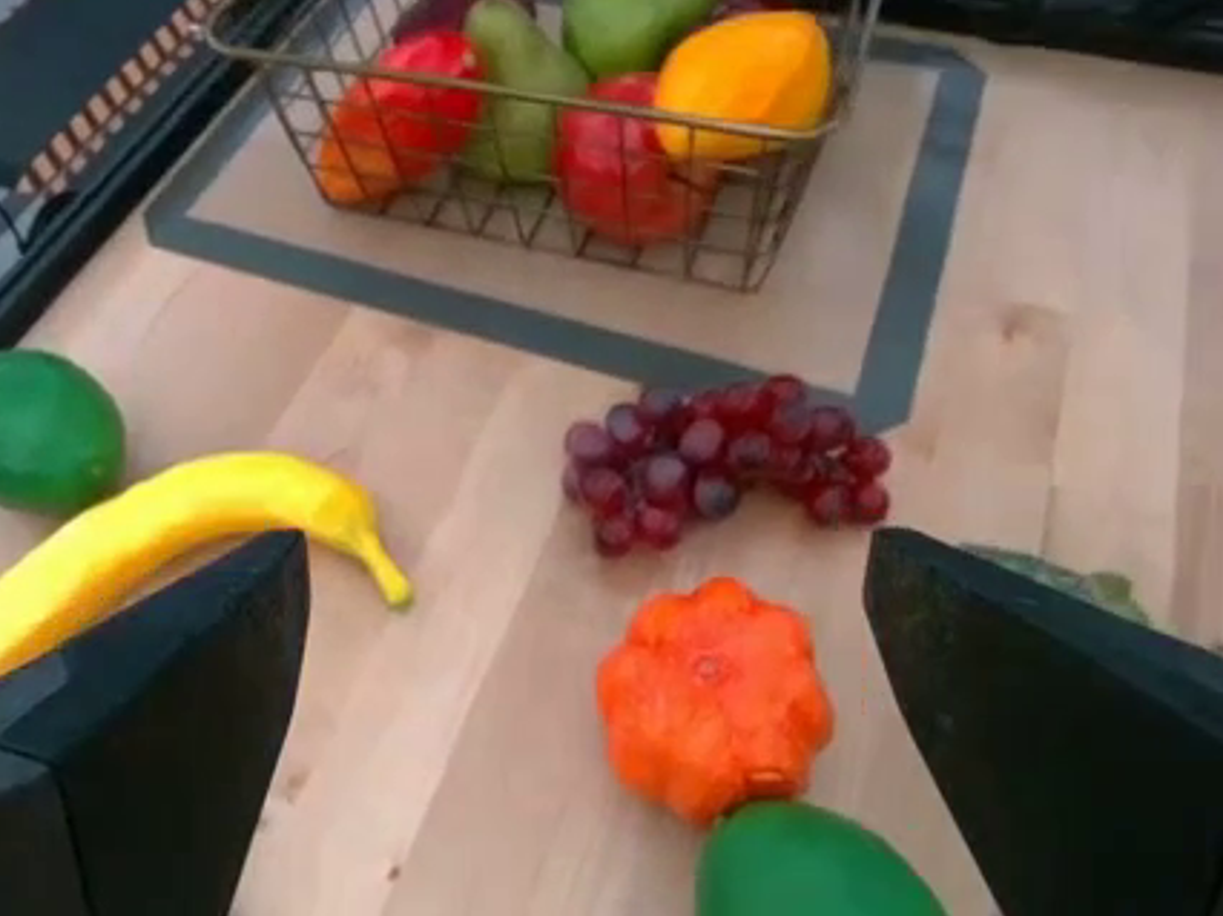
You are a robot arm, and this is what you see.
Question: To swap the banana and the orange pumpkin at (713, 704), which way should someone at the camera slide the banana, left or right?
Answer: right

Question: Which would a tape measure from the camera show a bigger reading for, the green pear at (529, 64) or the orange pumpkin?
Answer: the green pear

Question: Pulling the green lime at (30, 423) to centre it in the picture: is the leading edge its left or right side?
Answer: right

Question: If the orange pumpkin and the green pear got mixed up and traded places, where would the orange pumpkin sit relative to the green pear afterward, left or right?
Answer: left

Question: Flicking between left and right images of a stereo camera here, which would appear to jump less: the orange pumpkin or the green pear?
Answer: the green pear

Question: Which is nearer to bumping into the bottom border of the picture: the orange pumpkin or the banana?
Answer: the orange pumpkin

